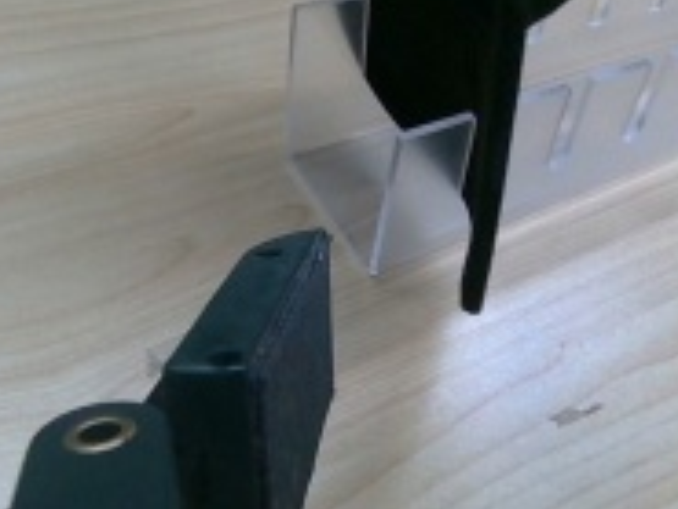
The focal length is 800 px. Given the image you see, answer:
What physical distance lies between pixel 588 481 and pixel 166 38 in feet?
0.806

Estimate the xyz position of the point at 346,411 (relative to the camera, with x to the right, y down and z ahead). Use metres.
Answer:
(0.003, 0.048, 0.245)

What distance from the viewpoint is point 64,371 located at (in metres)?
0.246

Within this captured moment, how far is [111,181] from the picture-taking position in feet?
0.964

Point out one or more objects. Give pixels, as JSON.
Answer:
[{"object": "clear stand", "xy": [375, 159]}]

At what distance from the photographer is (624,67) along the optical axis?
0.261m

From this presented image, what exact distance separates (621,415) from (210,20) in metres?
0.240

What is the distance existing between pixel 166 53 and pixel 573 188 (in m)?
0.177

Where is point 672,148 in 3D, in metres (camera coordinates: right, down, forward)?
(0.143, -0.046, 0.326)

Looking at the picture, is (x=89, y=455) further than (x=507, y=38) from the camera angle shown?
No

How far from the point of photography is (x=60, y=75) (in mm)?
327

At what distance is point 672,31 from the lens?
0.383 m

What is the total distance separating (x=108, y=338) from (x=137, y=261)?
30 millimetres

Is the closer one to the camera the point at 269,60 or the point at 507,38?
the point at 507,38

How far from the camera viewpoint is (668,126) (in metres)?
0.308

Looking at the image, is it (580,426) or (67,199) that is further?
(67,199)

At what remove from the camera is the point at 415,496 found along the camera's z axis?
23.0 cm

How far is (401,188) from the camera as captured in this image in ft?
0.808
